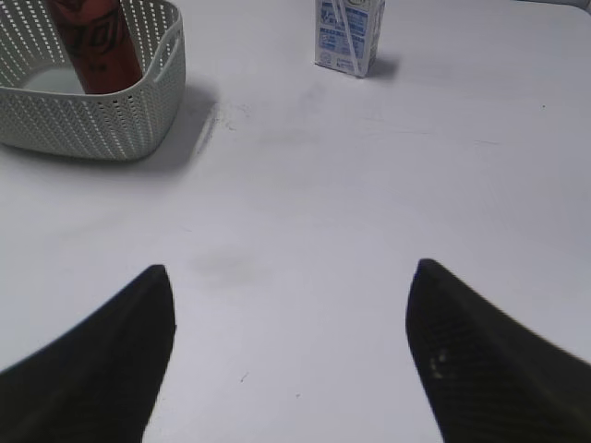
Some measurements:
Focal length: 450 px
camera to pixel (161, 114) distance pls
Report lengths in inches. Number only. Answer: 16
Find the can. Give the pixel, then the depth in inches. Answer: (93, 41), 14 inches
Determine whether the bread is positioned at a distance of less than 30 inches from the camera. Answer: not in this picture
